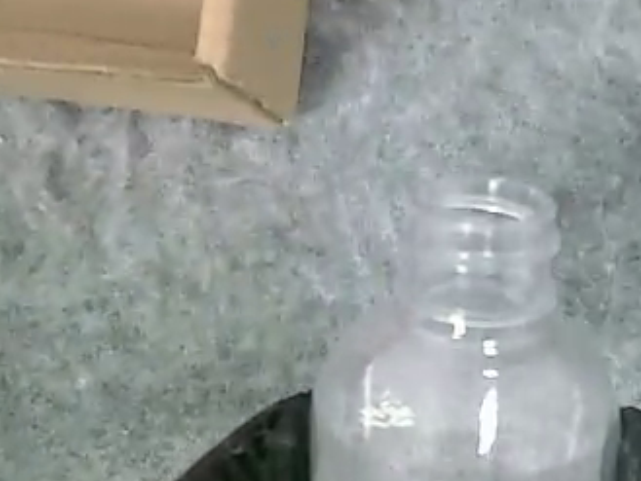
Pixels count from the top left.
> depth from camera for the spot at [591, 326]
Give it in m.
0.18 m.
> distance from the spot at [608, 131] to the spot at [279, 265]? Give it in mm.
76 mm.
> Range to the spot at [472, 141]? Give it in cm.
19 cm.
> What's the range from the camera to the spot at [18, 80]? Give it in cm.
17 cm.
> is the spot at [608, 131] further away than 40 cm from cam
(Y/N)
N.
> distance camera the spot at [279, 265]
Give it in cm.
19 cm.
